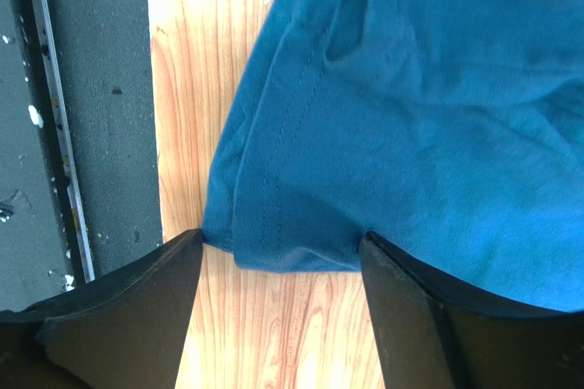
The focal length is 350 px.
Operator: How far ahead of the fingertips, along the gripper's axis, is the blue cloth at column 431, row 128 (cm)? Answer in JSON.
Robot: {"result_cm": 2.3}
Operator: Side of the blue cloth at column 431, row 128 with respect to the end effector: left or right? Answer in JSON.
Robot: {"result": "right"}
